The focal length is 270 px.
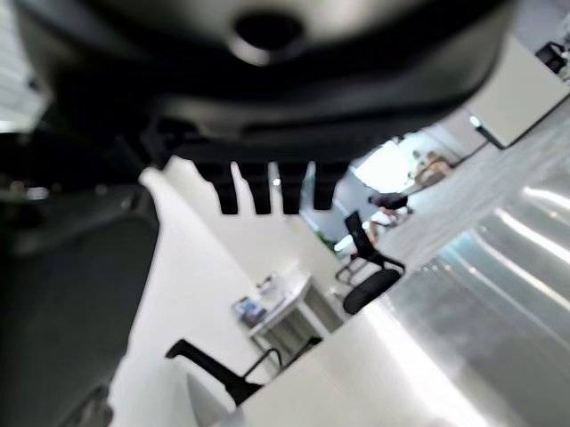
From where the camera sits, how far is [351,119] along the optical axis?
5.8cm

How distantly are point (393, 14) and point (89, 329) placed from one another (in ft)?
0.307

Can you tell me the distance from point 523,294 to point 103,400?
24.3 centimetres

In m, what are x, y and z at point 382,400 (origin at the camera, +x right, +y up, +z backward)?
(0.070, -0.127, -0.191)

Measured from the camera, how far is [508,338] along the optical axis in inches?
6.50

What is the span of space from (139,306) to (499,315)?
21.9 cm

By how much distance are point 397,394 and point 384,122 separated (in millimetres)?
198

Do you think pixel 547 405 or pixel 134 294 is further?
pixel 547 405

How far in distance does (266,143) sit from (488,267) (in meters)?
0.243

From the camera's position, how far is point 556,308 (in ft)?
0.528

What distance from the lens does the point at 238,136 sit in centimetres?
6.4

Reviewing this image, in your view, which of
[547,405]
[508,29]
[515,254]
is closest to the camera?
[508,29]

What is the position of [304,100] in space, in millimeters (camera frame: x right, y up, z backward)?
(4, 24, -53)

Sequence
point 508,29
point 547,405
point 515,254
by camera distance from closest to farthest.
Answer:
point 508,29
point 547,405
point 515,254

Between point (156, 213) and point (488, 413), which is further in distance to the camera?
point (488, 413)

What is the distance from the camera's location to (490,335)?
0.175 metres

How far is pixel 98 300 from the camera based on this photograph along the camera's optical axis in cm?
6.7

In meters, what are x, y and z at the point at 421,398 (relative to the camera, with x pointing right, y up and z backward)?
(0.088, -0.113, -0.172)

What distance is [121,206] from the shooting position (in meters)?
0.065

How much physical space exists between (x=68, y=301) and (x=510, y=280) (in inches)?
10.21

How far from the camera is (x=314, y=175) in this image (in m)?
0.106

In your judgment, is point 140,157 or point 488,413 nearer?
point 140,157

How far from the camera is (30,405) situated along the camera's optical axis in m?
0.065
